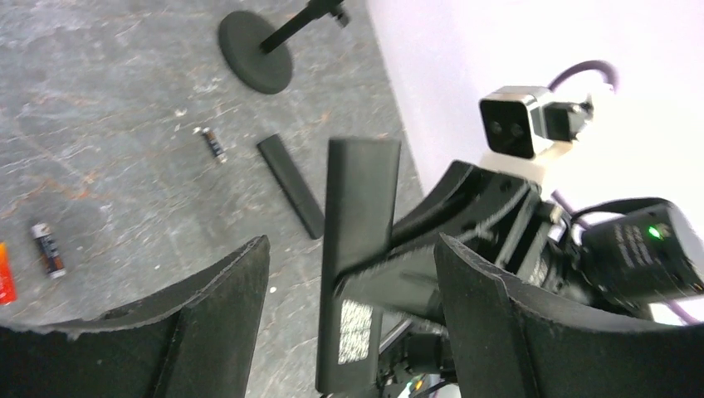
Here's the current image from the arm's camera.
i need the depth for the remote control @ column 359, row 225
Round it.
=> It's about 7 inches away.
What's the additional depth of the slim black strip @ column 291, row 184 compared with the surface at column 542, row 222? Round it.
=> That's about 11 inches.
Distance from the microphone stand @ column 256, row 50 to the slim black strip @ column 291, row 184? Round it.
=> Estimated: 7 inches.
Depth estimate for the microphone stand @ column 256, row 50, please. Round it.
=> I'd say 19 inches.
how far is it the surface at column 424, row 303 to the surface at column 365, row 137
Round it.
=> Straight line: 19 inches.
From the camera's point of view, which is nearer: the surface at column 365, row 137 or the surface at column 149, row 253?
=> The nearer one is the surface at column 149, row 253.
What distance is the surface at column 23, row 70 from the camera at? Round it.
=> About 11 inches.
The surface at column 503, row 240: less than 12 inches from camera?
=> yes
